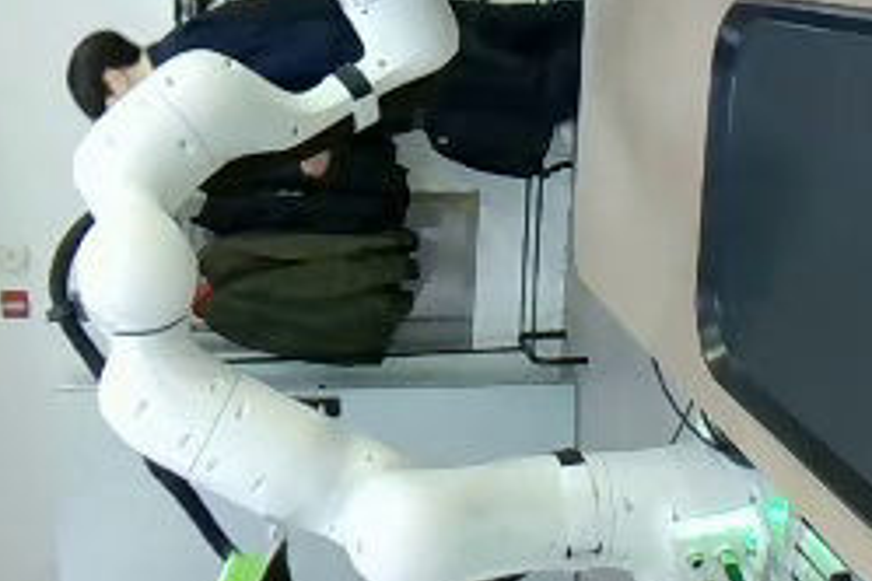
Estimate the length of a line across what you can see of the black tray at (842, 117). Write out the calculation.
Actual size ≈ 26.7 cm
Edges: (825, 481), (851, 13)
Apparent size = sqrt((851 - 825)^2 + (481 - 13)^2) = 469 px
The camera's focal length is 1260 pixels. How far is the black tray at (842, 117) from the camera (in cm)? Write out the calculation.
Depth = focal length * actual size / apparent size = 1260 * 26.7 / 469 = 71.7 cm
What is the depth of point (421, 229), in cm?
472.2
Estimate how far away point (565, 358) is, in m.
4.835
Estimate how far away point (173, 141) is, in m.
1.104
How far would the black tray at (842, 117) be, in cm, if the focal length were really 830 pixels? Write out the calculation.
Depth = focal length * actual size / apparent size = 830 * 26.7 / 469 = 47.3 cm
